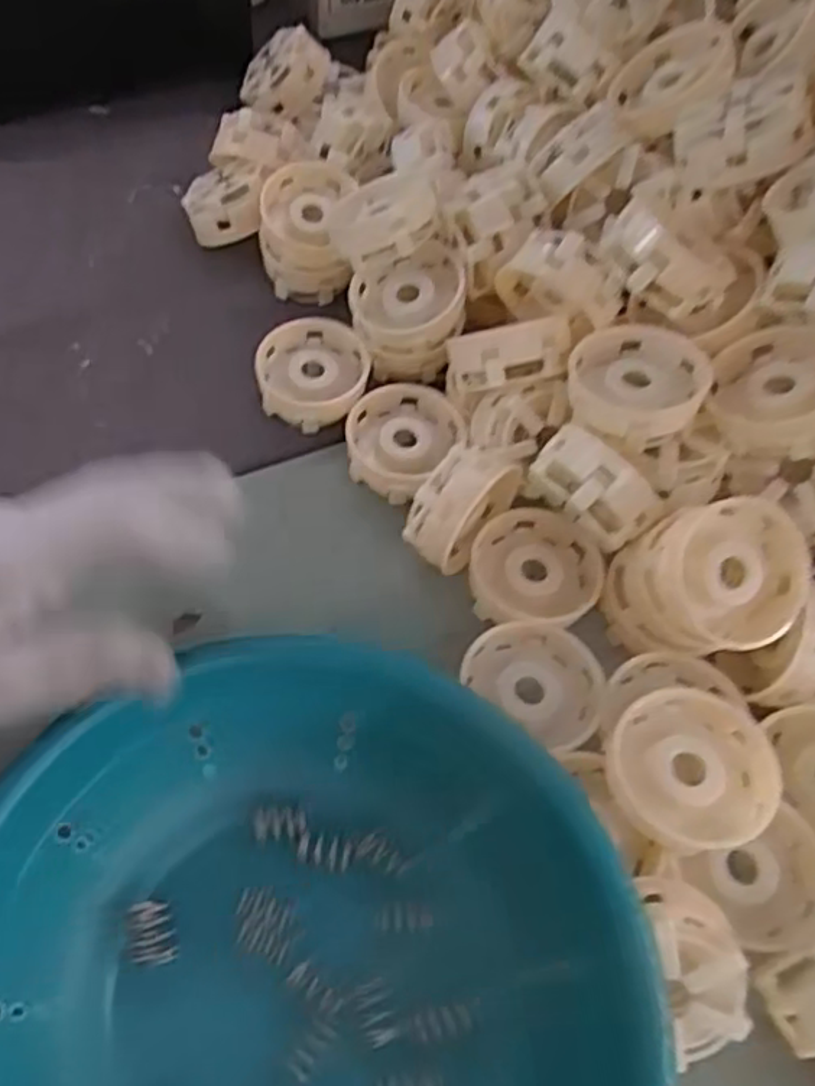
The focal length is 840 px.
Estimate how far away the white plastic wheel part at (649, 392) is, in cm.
43.7
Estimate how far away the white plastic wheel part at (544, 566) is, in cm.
45.0
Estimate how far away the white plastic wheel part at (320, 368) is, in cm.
51.8
